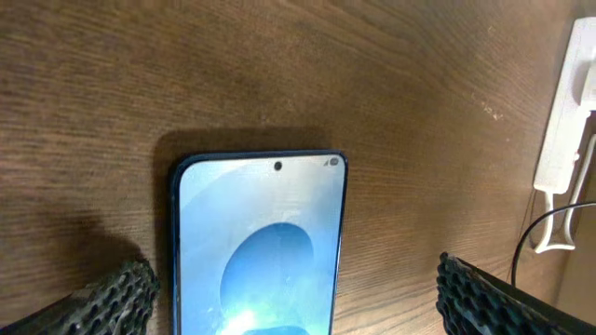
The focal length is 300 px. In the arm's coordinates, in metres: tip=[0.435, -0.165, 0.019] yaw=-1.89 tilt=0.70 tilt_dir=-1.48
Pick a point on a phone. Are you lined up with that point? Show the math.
Phone: pixel (257, 200)
Where the gripper would land if lowered straight down: (258, 248)
Error right in the picture ≈ 0.000 m
Error up in the picture ≈ 0.019 m
Picture right, in the arm's axes = (cos(yaw), sin(yaw)) = (cos(-1.89), sin(-1.89)) = (-0.314, -0.949)
Picture up, in the arm's axes = (-sin(yaw), cos(yaw)) = (0.949, -0.314)
Move = error right * picture right + error up * picture up = 0.000 * (-0.314, -0.949) + 0.019 * (0.949, -0.314) = (0.018, -0.006) m
Target = tip + move = (0.435, -0.165) + (0.018, -0.006) = (0.453, -0.171) m
Distance to move = sqrt(0.018^2 + (-0.006)^2) = 0.019 m
Lined up (within 0.02 m)? 0.019 < 0.02, so yes
